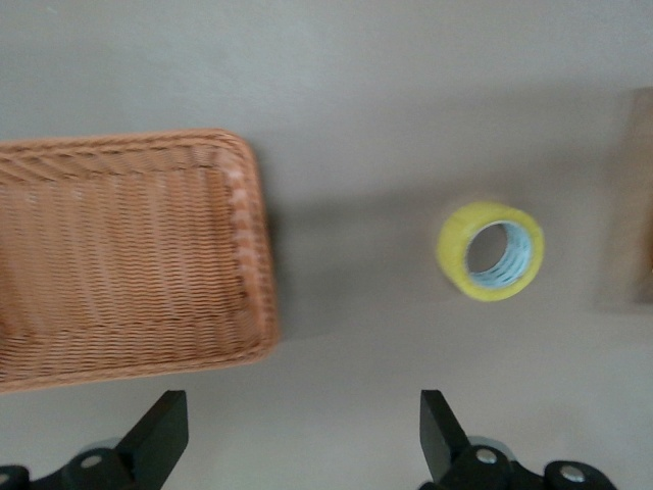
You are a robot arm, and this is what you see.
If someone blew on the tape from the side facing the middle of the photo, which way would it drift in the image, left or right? Right
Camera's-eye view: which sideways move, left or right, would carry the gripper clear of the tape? Left
